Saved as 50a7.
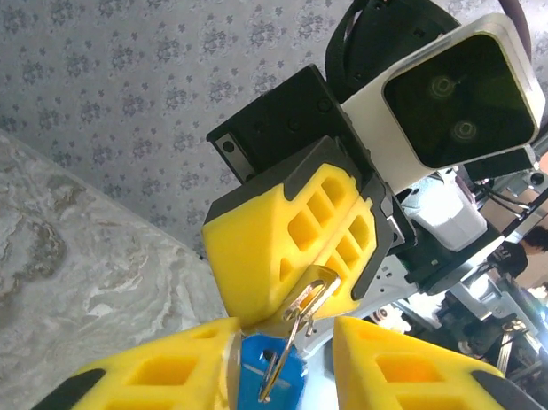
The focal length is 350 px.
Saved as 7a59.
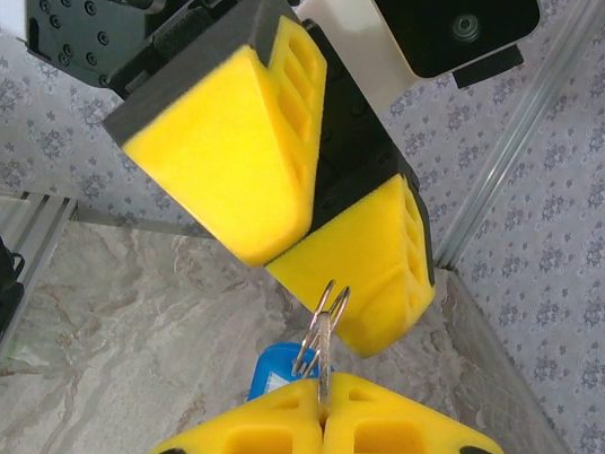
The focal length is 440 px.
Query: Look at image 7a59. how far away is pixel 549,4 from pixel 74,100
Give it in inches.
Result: 29.1
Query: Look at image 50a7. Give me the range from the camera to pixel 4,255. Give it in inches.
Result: 18.7
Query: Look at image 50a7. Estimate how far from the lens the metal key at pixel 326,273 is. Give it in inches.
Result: 3.8
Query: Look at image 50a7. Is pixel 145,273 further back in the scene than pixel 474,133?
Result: yes
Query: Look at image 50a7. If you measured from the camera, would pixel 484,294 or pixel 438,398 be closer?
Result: pixel 438,398
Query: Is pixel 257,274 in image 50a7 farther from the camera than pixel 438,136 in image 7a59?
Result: no
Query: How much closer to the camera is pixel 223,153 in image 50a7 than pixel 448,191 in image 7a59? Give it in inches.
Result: 26.9
